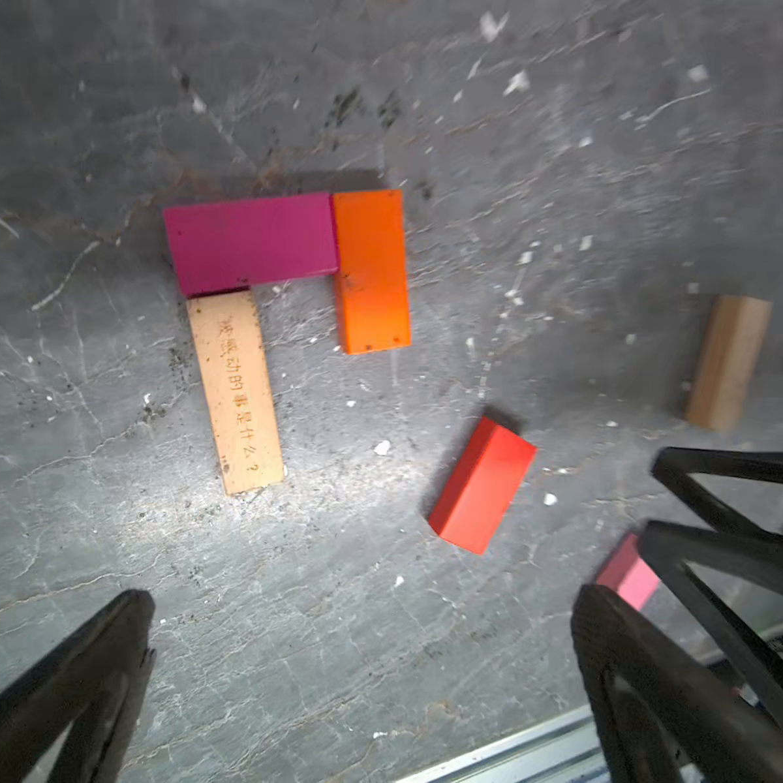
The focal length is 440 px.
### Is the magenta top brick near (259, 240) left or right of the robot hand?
left

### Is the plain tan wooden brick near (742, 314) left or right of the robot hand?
right

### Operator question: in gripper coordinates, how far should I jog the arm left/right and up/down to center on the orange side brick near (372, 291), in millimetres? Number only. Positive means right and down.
[4, -35]

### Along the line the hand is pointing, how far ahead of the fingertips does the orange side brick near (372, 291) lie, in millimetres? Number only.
113

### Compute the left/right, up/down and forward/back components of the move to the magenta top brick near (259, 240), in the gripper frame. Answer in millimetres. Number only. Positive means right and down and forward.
[-39, -56, 104]

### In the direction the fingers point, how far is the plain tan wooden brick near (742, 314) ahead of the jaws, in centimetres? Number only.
18.0

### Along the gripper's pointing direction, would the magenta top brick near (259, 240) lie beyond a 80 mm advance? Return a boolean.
true

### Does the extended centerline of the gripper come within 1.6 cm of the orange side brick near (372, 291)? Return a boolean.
false

